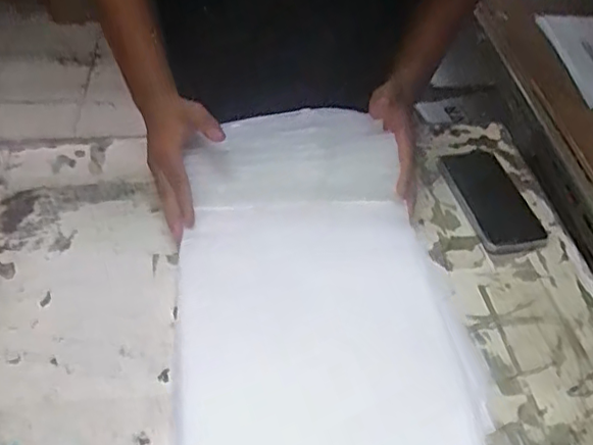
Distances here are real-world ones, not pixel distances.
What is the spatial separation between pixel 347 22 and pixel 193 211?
0.832 ft

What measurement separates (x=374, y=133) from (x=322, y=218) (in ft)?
0.381

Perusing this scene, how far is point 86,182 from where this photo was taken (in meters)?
0.746

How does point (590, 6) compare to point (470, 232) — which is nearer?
point (470, 232)

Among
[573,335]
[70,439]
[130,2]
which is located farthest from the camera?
[573,335]

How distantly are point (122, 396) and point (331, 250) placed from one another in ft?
0.822

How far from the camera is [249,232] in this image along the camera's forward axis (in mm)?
668

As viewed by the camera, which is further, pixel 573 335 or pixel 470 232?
pixel 470 232

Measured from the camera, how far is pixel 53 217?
689 millimetres

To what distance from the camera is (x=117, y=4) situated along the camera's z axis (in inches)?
16.70

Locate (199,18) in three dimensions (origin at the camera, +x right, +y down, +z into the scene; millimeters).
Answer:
(-77, -162, 505)

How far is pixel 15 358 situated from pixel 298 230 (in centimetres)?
29.7

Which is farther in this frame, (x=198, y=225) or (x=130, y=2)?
(x=198, y=225)

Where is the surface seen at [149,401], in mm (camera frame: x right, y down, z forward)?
(-133, 162, 571)

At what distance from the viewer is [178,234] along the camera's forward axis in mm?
682

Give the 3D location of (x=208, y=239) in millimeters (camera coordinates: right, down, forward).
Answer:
(-93, 18, 673)

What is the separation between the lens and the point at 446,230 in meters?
0.731

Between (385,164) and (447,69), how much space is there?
75.9 centimetres

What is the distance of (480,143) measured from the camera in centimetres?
83.2

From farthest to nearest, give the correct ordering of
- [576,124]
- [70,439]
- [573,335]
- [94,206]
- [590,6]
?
[590,6]
[576,124]
[94,206]
[573,335]
[70,439]

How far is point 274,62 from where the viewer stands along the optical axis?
2.137 ft

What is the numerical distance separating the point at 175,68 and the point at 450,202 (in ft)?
1.185

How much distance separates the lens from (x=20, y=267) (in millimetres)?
637
